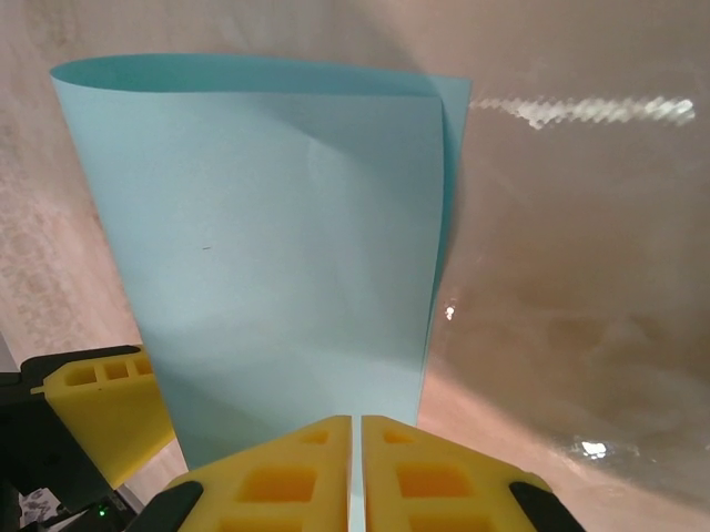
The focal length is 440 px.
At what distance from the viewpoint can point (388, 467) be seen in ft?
0.22

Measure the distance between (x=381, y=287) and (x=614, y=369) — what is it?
0.05 m

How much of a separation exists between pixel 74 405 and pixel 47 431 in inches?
0.44

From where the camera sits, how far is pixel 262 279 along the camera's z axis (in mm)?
100

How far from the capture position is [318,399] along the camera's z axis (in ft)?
0.38

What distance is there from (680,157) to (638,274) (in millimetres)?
18

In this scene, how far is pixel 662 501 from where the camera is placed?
78 millimetres

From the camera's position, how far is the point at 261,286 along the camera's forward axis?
10.1cm

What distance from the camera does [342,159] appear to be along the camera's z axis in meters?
0.08

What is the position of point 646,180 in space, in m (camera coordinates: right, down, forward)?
(0.042, -0.013, 0.063)

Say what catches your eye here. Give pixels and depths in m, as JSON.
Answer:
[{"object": "loose curl", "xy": [277, 255], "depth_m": 0.097}]

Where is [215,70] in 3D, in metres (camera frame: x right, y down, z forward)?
(-0.034, -0.049, 0.106)

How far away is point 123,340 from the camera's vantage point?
242 mm

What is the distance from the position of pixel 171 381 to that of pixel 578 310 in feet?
0.34

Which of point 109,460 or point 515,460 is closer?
point 515,460

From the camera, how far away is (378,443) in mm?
76

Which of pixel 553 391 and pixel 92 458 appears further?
pixel 92 458

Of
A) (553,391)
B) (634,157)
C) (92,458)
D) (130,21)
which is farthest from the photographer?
(92,458)
